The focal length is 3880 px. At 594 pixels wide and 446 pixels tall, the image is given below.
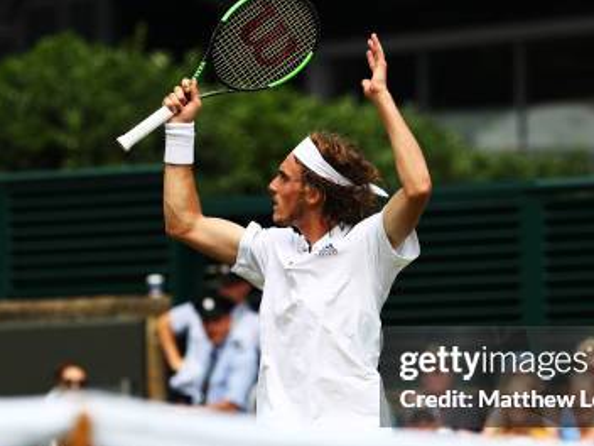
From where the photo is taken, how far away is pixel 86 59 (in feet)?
154

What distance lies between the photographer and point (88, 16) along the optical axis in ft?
190

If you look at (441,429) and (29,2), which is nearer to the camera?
(441,429)

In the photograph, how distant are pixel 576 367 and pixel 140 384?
9876mm

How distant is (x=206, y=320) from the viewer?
2301 cm

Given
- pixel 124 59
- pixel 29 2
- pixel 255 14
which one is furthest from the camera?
pixel 29 2

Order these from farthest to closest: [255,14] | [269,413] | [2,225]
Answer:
[2,225] > [255,14] > [269,413]

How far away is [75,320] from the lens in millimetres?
25500

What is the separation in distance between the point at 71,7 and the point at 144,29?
1.50 metres

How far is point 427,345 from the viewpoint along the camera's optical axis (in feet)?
48.5

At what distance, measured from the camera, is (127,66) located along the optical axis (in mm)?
46746

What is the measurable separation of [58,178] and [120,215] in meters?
0.58

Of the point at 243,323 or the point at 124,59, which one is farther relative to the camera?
the point at 124,59

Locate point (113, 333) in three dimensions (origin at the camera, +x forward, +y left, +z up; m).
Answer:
(24.71, 1.17, -0.70)

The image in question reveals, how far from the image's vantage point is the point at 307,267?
11.4 metres

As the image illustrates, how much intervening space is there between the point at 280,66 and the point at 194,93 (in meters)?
1.26

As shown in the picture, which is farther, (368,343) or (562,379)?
(562,379)

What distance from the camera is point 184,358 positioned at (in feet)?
76.0

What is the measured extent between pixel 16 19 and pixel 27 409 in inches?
2011

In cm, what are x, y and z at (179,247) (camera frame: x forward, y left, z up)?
(2451, 74, -15)

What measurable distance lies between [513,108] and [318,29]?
41.3 meters

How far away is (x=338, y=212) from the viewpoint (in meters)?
11.6

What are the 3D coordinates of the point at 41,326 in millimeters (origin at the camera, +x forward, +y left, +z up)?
(25456, 1680, -682)
